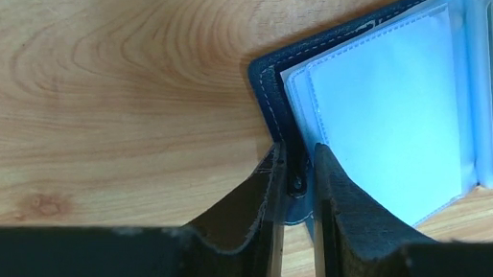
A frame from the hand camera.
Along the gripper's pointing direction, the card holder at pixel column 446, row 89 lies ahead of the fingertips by 2.4 cm.
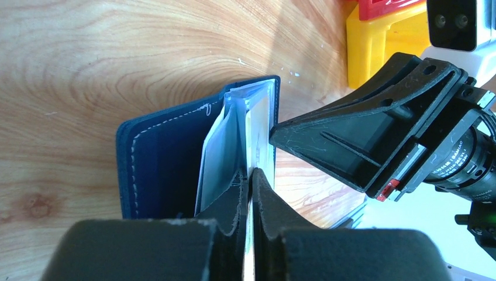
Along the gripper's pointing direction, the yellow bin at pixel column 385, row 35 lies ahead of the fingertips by 17.1 cm.
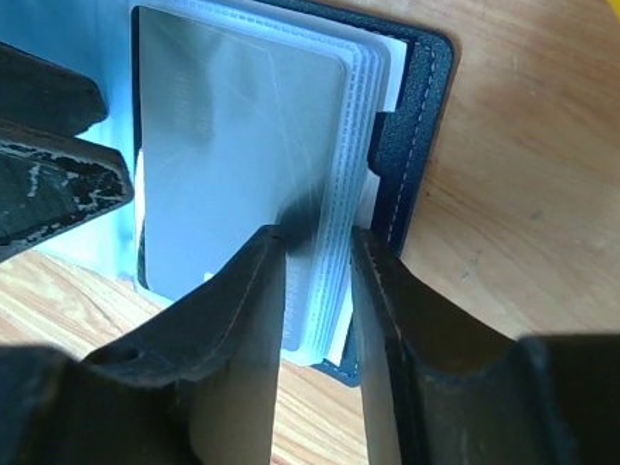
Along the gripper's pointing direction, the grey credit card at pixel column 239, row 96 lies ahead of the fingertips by 2.3 cm.
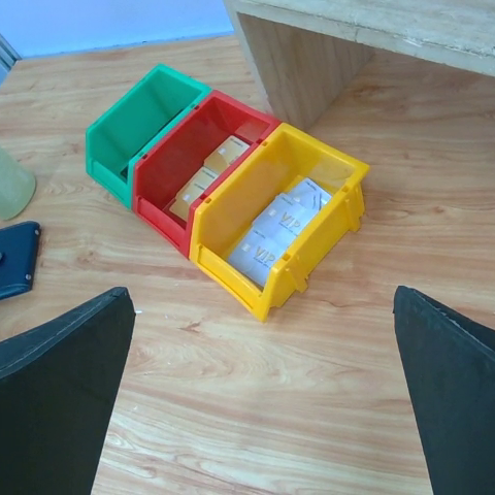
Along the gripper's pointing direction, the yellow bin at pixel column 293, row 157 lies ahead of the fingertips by 31.9 cm.
